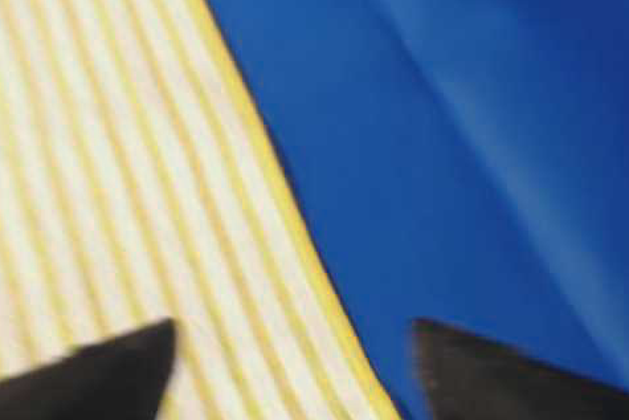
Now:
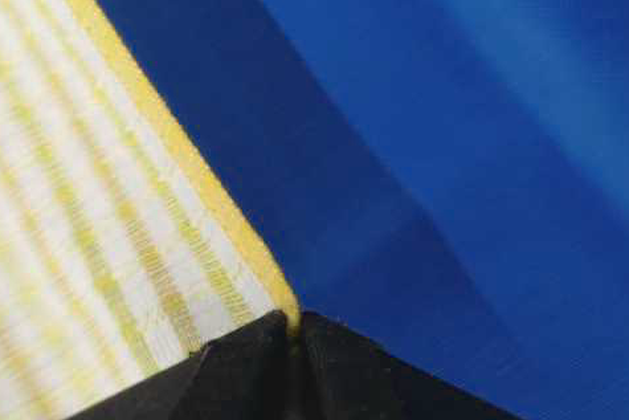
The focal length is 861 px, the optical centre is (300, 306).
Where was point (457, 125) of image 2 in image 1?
[521, 315]
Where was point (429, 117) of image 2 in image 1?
[501, 306]
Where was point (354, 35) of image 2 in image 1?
[454, 241]
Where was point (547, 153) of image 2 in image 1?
[583, 345]
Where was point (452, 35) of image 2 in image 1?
[524, 253]
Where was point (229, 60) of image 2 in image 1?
[363, 244]
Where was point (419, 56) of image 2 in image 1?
[499, 263]
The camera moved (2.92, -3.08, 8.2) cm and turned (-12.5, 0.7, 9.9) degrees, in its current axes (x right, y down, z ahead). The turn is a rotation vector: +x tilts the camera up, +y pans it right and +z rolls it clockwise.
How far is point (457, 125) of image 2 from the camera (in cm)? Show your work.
In image 1: (521, 315)
Lens distortion: small
Without the rotation = (521, 315) rotated by (12.5, -0.7, -9.9) degrees = (497, 87)
Disparity in x = 497 - 457 = 40 px
Pixels from centre = 497 - 300 = 197 px
Depth = (focal length · move right - pixels from centre · move ahead) / disparity = (861 · 2.92 - 197 · 8.2) / 40 = (2514.12 - 1615.4) / 40 = 898.72 / 40 = 22.5 cm
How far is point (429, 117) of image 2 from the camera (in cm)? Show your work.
In image 1: (501, 306)
Lens distortion: small
Without the rotation = (501, 306) rotated by (12.5, -0.7, -9.9) degrees = (476, 81)
Disparity in x = 476 - 429 = 47 px
Pixels from centre = 476 - 300 = 176 px
Depth = (focal length · move right - pixels from centre · move ahead) / disparity = (861 · 2.92 - 176 · 8.2) / 47 = (2514.12 - 1443.2) / 47 = 1070.92 / 47 = 22.8 cm
